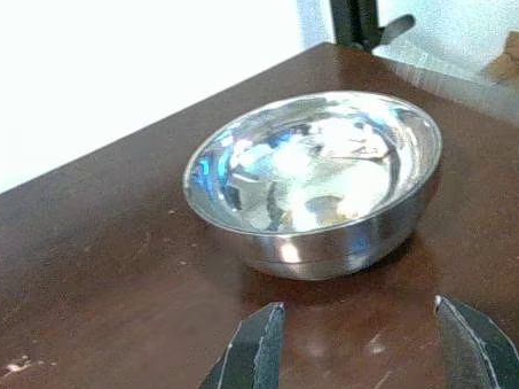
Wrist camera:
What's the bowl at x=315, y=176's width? About 14.7 cm.
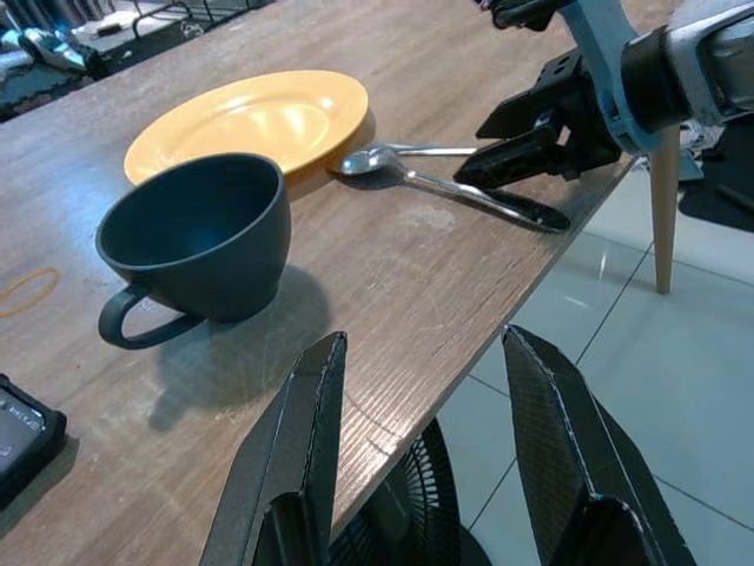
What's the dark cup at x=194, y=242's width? About 8.3 cm.
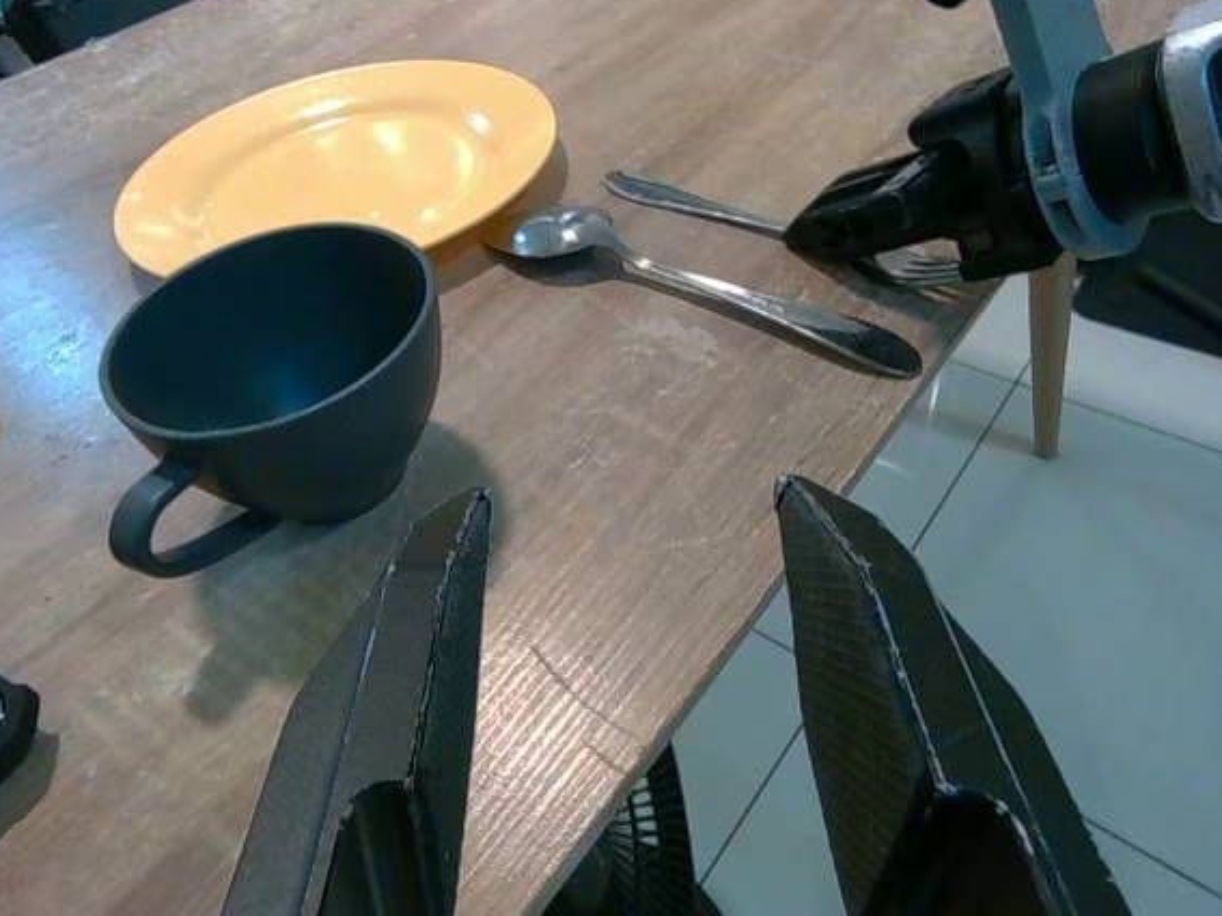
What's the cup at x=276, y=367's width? About 8.2 cm.
